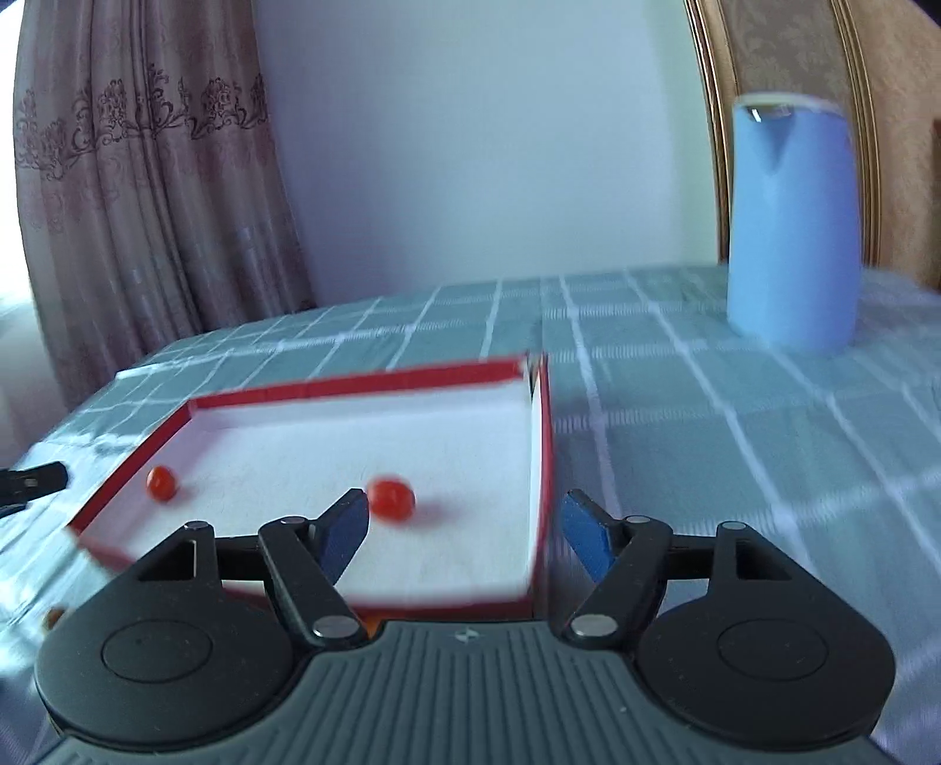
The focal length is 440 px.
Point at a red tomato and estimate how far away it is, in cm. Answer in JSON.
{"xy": [390, 498], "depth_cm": 22.4}
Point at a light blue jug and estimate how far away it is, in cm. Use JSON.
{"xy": [795, 248], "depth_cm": 28.8}
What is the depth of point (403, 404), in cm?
32.8
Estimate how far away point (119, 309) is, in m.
0.79
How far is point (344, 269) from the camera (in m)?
1.32
